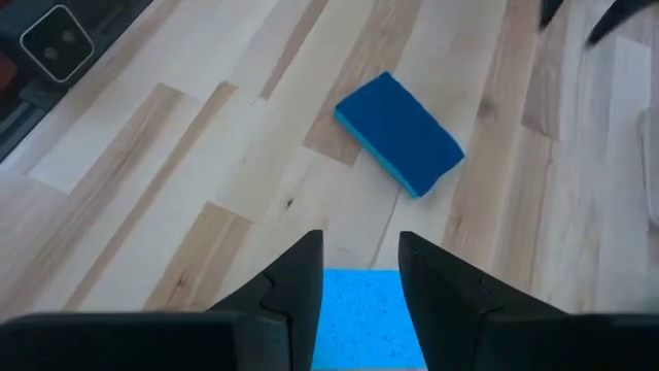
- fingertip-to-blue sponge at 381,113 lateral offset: Right: 3.4 centimeters
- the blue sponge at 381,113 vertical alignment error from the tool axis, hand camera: Up: 1.4 centimeters
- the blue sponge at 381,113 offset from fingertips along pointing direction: 19.0 centimeters
